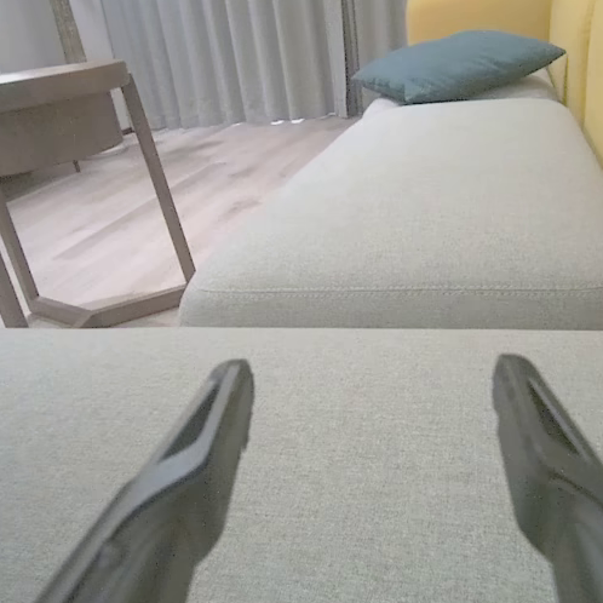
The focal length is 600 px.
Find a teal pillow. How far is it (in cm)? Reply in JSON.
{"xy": [441, 70], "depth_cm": 160.9}
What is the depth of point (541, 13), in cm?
250.3
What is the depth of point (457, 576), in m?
0.259
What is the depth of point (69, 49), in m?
3.220
